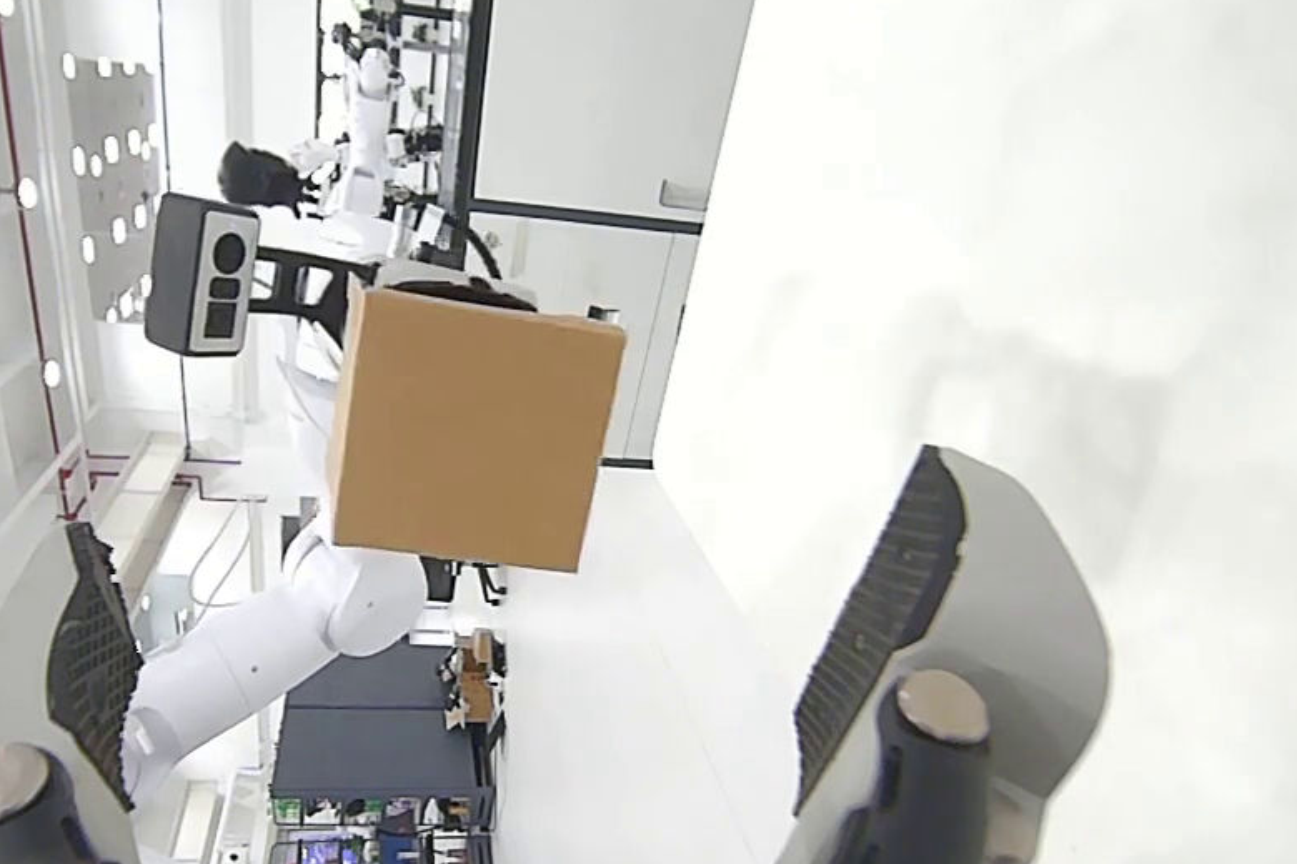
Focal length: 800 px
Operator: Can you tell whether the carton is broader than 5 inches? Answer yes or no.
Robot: No.
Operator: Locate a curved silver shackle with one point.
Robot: Curved silver shackle not found.
